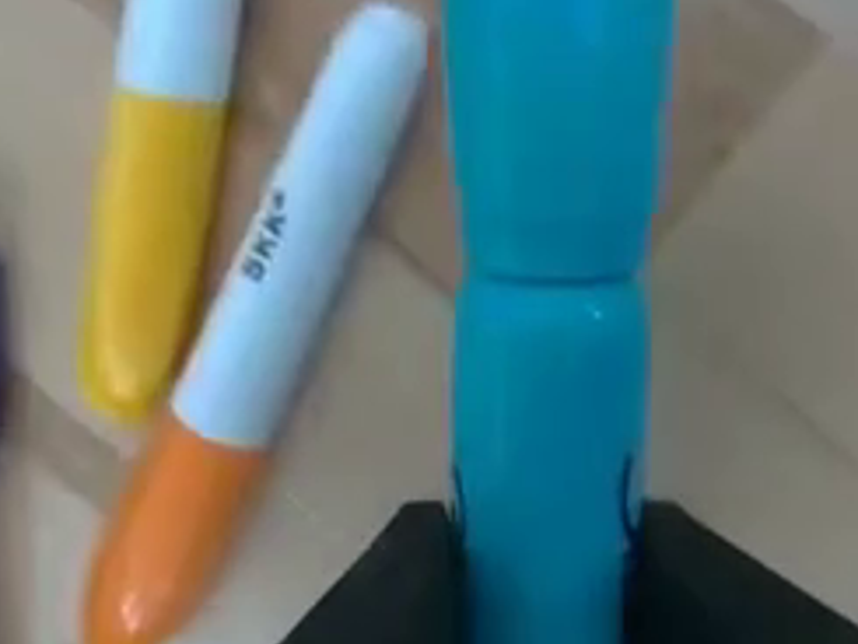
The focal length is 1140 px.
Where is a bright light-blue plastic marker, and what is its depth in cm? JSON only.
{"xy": [562, 19], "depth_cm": 8.3}
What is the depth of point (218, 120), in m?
0.125
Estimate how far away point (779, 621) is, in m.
0.078
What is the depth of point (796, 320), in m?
0.118
